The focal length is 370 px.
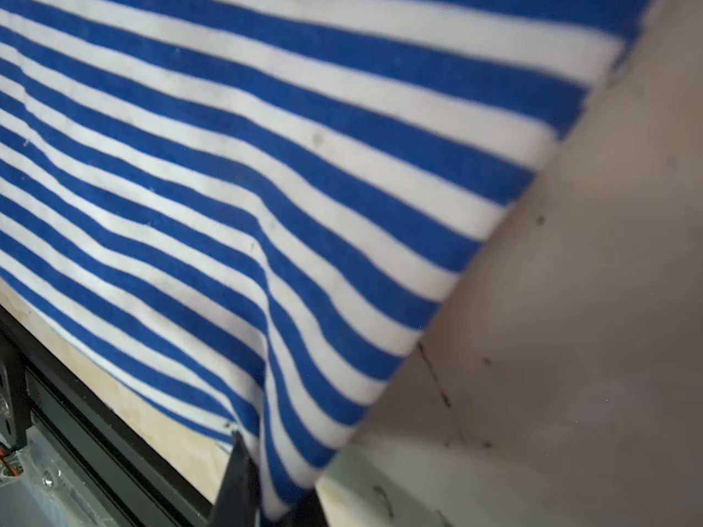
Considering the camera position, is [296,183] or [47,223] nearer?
[296,183]

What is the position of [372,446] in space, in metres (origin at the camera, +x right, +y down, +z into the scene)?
(0.004, 0.041, 0.094)

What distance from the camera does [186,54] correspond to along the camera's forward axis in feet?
0.22

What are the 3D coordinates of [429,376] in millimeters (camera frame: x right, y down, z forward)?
(15, 22, 83)

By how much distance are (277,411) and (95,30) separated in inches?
3.67

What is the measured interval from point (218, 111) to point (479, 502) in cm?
9.3

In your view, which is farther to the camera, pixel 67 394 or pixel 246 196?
pixel 67 394

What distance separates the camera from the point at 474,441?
0.272 feet

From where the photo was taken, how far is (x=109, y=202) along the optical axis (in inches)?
3.52

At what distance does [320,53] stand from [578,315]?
0.06m

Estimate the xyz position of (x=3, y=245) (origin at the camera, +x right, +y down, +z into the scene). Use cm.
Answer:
(-12.1, -0.6, 10.5)

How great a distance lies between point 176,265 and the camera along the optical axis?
0.292ft

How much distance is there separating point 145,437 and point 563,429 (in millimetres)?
145

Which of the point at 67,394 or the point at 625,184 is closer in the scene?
the point at 625,184

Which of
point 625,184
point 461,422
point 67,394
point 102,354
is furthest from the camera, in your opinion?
point 67,394

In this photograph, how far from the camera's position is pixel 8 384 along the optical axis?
0.18 metres

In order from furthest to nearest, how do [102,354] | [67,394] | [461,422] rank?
[67,394] > [102,354] > [461,422]

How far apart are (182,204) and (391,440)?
7.1 centimetres

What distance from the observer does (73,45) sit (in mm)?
78

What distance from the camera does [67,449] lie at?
18.2 centimetres

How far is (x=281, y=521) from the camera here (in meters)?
0.07

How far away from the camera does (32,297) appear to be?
0.11 meters
